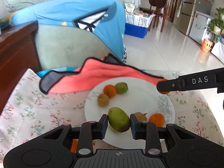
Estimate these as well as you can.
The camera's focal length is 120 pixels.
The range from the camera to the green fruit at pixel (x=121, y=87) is 289 millimeters.
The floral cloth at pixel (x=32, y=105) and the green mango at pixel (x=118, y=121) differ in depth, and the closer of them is the green mango.
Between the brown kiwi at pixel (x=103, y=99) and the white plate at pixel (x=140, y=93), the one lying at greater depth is the white plate.
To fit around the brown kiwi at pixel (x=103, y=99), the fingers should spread 26 millimeters.
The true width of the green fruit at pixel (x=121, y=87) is 30 millimeters.
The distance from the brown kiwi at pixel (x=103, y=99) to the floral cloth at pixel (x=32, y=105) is 196 millimeters.
